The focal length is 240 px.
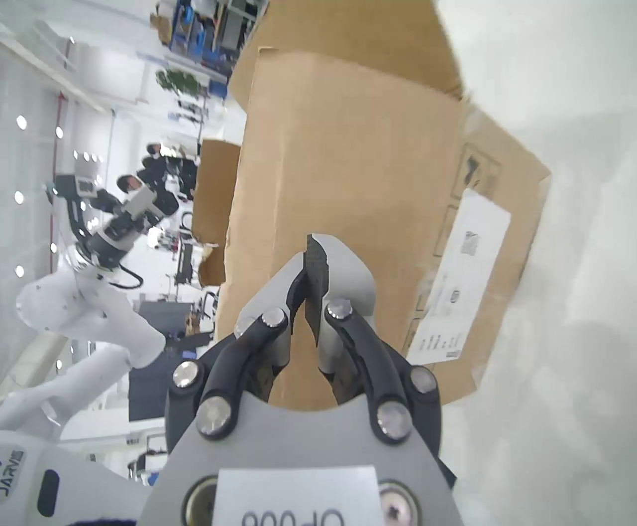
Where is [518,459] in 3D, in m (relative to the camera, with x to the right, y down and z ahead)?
(0.200, 0.198, 0.201)

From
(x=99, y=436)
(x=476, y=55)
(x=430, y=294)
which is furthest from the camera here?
(x=99, y=436)

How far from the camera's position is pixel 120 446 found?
17.261 feet

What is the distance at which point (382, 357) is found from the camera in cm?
7.1

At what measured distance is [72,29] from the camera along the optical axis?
13.156 ft

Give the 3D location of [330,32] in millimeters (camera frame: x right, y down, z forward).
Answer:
(13, -135, 139)

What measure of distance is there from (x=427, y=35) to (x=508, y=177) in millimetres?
115

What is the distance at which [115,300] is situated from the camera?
403 millimetres

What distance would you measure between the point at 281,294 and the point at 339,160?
0.076 metres

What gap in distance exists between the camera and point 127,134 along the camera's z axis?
6154mm

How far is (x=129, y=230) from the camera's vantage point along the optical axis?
1.137 ft

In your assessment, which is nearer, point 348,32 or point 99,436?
point 348,32

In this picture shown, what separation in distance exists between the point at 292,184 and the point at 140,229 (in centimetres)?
34.1

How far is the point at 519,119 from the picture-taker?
0.229 meters

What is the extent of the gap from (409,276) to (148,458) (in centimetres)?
786.2

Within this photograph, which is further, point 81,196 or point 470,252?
point 81,196

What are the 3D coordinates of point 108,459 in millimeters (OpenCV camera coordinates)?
(-4688, 4798, 5008)

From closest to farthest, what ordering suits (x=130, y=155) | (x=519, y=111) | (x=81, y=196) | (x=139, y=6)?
(x=519, y=111), (x=81, y=196), (x=139, y=6), (x=130, y=155)

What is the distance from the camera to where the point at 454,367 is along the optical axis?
0.203 meters

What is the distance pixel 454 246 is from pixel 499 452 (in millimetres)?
233

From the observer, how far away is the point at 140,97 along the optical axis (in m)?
5.942

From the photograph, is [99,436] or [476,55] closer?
[476,55]

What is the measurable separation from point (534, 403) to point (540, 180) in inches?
7.98
